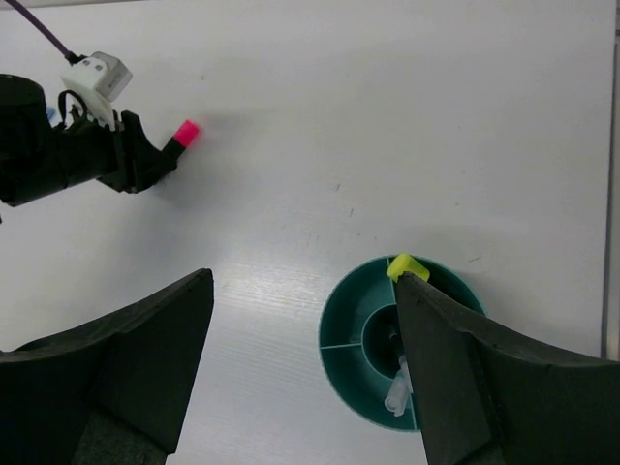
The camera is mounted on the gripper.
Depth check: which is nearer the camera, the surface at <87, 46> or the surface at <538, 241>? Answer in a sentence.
Of the surface at <87, 46> and the surface at <538, 241>, the shallower in depth is the surface at <538, 241>.
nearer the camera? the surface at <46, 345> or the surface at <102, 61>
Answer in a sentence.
Of the surface at <46, 345> and the surface at <102, 61>, the camera is closer to the surface at <46, 345>.
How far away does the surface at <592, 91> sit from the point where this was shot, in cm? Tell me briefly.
The depth of the surface at <592, 91> is 42 centimetres.
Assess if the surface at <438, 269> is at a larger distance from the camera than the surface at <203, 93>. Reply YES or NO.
NO.
